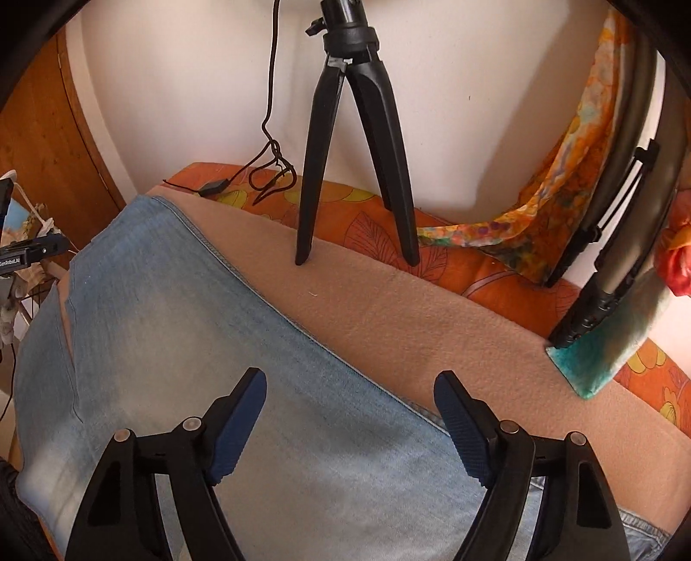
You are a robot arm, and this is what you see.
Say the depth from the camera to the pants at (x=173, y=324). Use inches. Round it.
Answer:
7
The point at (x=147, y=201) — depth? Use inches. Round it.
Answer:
13
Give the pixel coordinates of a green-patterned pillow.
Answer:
Green-patterned pillow not found
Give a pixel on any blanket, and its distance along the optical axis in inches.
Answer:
(x=389, y=311), 7 inches
